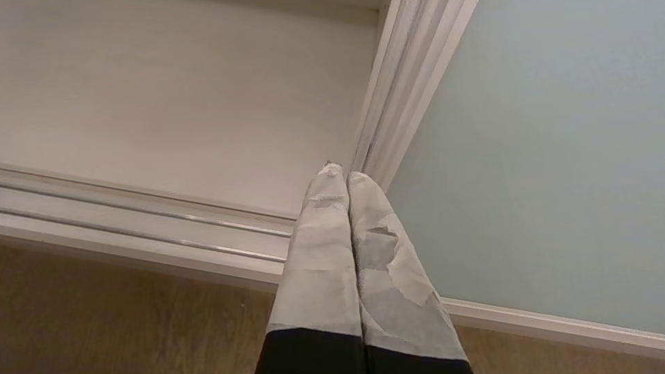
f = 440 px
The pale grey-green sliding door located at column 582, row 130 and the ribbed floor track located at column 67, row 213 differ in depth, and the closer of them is the pale grey-green sliding door.
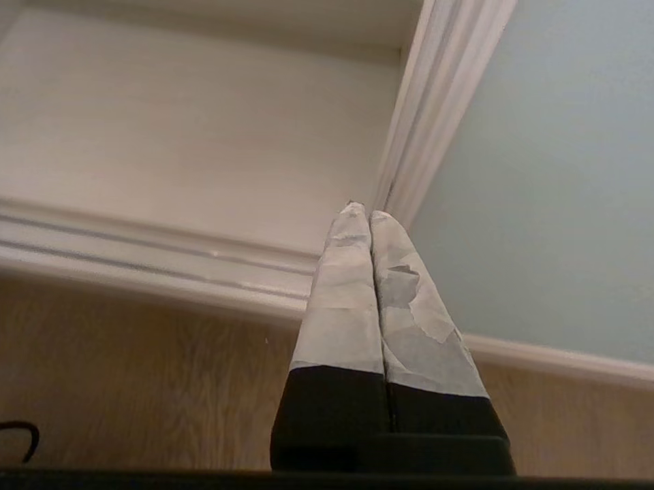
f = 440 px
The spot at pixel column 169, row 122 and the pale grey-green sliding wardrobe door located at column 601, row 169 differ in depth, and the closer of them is the pale grey-green sliding wardrobe door located at column 601, row 169.
